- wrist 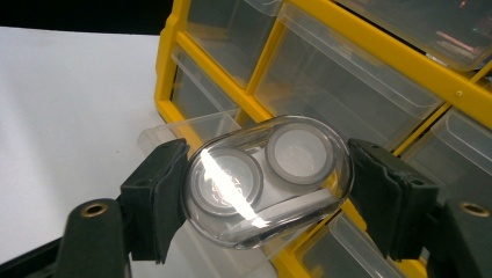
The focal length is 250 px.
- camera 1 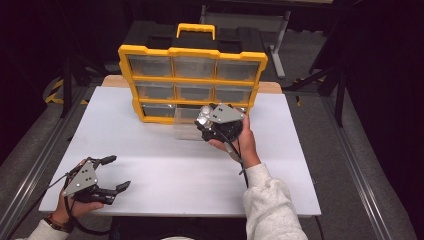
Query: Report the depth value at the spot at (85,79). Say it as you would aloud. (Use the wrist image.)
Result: Thirty-five centimetres
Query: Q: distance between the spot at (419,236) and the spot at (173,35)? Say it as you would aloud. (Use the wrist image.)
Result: Twenty-eight centimetres
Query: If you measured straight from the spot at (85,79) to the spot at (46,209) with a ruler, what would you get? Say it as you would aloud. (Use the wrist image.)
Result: Twenty centimetres
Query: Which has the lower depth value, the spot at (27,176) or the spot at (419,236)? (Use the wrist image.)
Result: The spot at (419,236)
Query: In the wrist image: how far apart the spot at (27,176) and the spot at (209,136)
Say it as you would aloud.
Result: Seventeen centimetres
